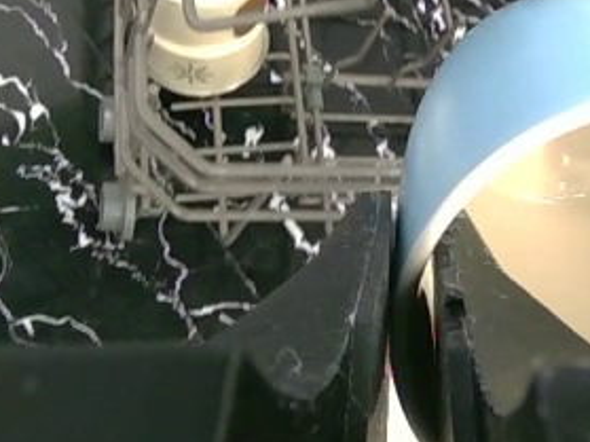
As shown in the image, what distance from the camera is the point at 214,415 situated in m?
0.04

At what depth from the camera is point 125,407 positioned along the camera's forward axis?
3.9cm

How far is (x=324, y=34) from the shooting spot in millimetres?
569

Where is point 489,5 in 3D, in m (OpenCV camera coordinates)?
(0.152, -0.170, 0.623)

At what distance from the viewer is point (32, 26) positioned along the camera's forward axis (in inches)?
20.14

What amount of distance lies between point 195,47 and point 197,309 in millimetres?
145

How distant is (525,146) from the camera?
10.7cm

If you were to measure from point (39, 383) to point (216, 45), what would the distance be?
0.41m

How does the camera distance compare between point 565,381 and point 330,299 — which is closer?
point 565,381

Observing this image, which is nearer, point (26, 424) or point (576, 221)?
point (26, 424)

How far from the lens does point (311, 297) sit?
10.0 cm

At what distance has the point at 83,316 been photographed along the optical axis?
463 millimetres

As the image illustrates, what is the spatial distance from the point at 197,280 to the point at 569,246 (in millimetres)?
324

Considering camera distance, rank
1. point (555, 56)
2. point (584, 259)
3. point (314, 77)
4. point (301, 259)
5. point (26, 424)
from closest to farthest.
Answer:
point (26, 424)
point (555, 56)
point (584, 259)
point (301, 259)
point (314, 77)

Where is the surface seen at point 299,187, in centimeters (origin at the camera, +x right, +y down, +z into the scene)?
(0.3, -1.5, 36.5)

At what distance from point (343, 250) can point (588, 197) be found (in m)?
0.10

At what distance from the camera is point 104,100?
48.5 cm

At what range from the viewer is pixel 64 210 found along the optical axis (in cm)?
47.9

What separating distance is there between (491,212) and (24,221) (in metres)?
0.34

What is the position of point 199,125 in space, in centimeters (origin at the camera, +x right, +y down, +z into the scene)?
(-5.7, -6.0, 52.0)

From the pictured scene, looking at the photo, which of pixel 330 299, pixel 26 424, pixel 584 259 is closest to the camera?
pixel 26 424

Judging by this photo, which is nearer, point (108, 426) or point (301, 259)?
point (108, 426)

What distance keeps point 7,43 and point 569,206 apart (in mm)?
403
